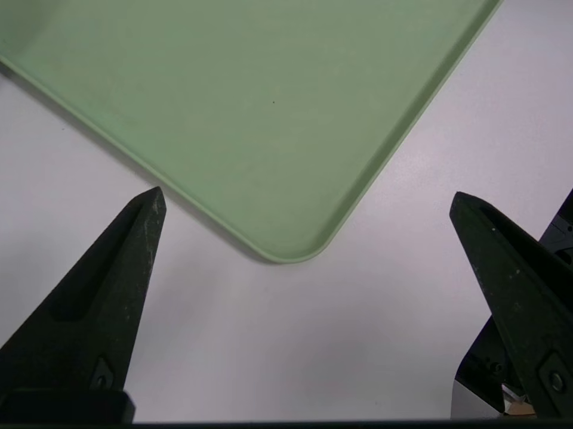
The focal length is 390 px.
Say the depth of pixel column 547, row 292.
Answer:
0.081 m
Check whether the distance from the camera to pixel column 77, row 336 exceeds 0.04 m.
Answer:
yes
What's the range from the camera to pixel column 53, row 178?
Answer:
0.238 m
